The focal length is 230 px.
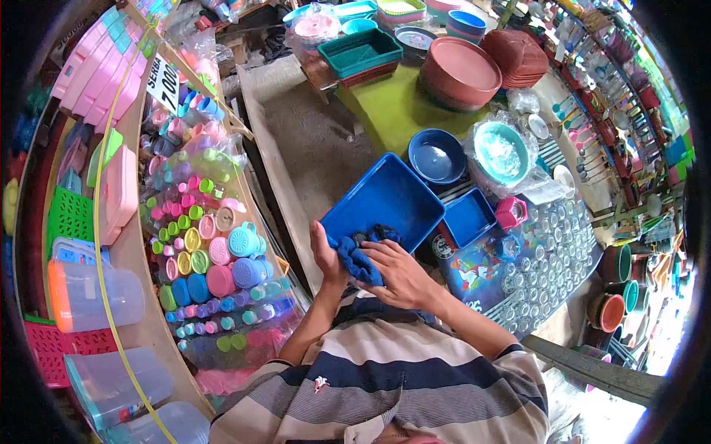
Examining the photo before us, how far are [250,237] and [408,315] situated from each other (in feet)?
1.889

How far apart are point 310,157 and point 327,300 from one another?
4.669 feet

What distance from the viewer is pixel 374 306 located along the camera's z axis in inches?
18.67

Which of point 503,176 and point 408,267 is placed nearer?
point 408,267

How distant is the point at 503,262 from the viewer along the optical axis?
872mm

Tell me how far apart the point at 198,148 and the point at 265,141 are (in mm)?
831

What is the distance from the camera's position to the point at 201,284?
26.56 inches

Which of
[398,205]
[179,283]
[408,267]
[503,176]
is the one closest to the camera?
[408,267]

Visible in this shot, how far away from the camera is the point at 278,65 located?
6.601 feet

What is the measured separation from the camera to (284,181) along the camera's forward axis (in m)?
1.503

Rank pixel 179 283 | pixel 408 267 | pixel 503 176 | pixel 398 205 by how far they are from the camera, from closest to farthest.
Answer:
pixel 408 267 < pixel 398 205 < pixel 179 283 < pixel 503 176

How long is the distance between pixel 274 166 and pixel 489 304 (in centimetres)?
151.9

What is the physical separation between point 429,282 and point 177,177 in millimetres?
974

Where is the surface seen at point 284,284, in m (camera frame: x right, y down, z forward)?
(-0.251, 0.249, 0.770)

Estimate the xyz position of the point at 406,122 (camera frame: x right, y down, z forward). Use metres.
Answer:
(0.275, -0.490, 1.109)

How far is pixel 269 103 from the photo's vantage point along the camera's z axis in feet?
6.095

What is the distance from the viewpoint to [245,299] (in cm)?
64.4

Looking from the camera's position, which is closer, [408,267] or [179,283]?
[408,267]

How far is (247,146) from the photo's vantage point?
5.007ft

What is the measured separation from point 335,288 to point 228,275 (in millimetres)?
480

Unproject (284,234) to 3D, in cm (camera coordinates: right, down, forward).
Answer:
(-45.4, 12.4, 143.7)

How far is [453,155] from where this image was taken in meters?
0.959
